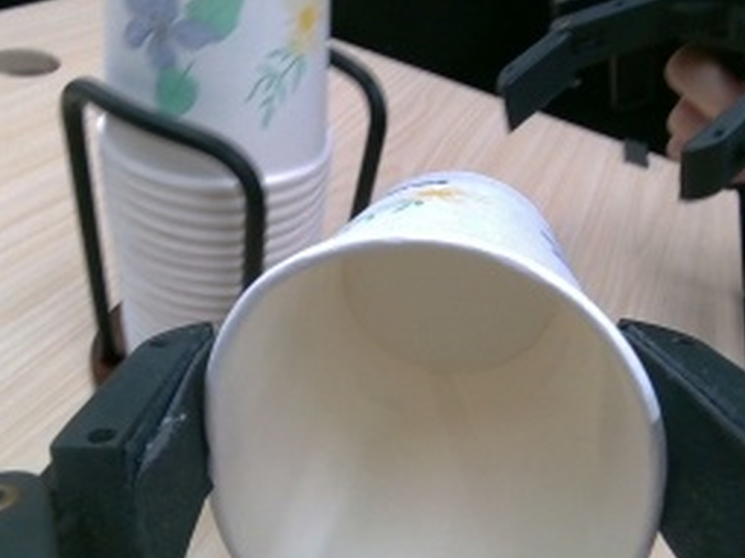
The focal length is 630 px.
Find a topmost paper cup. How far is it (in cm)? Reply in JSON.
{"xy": [214, 36], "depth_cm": 15.3}
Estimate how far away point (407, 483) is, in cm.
11.7
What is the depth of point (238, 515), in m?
0.09
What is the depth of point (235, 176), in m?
0.16
